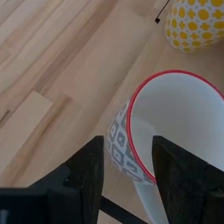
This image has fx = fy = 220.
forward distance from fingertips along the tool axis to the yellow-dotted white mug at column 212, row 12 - 14.7cm
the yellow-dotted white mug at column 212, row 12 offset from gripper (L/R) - right by 9.2cm
